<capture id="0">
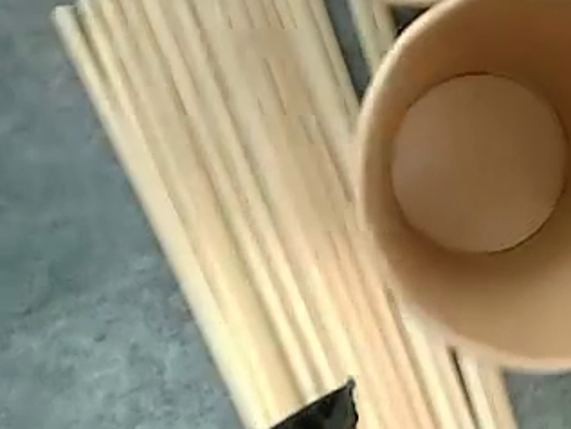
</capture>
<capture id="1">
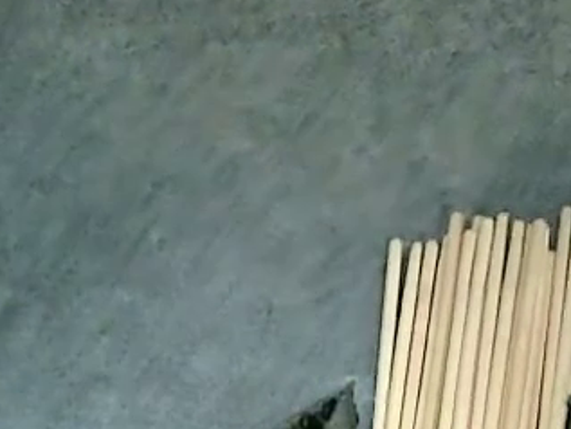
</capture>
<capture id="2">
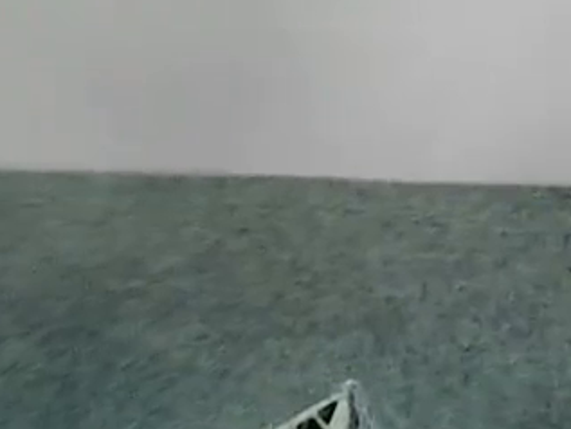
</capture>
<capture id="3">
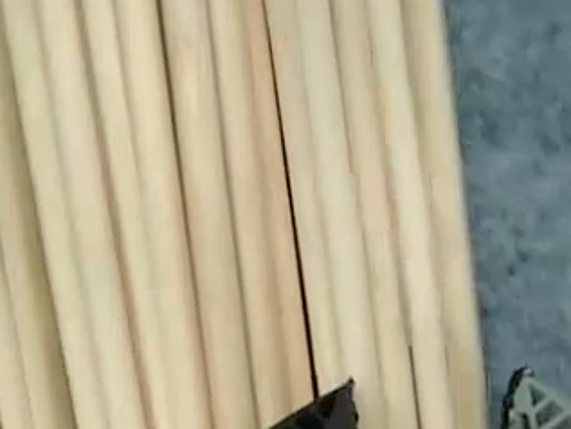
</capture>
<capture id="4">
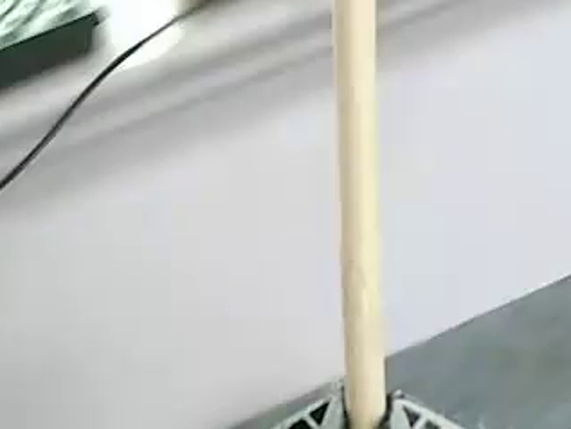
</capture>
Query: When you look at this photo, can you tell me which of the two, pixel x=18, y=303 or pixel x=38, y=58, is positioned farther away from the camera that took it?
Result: Pixel x=18, y=303
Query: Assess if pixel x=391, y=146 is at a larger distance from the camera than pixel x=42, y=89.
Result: Yes
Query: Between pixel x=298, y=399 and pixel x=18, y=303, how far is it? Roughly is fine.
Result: 19 centimetres
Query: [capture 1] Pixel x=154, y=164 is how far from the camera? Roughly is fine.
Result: 37 centimetres
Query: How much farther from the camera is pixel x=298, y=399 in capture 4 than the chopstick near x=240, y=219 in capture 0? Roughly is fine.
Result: 28 centimetres
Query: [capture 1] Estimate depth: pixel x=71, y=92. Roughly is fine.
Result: 40 centimetres
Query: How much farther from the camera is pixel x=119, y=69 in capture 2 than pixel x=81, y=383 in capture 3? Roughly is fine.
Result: 36 centimetres
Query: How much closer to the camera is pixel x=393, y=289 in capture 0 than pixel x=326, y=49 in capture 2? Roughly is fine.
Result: 29 centimetres
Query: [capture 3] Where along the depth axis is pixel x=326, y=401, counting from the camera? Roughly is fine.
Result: 12 centimetres
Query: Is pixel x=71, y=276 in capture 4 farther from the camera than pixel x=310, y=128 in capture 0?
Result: Yes
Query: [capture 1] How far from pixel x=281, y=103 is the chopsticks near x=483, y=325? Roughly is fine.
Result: 13 centimetres
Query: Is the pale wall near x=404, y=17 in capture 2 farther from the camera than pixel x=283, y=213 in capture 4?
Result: No
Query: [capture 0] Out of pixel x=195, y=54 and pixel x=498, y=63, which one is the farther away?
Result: Pixel x=195, y=54
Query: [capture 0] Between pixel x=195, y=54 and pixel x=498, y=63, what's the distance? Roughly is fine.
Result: 10 centimetres
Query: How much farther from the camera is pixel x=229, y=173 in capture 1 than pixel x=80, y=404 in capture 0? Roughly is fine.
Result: 8 centimetres
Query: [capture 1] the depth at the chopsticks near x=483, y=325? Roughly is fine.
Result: 31 centimetres
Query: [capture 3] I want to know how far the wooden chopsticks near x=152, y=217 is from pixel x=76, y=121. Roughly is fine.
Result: 2 centimetres
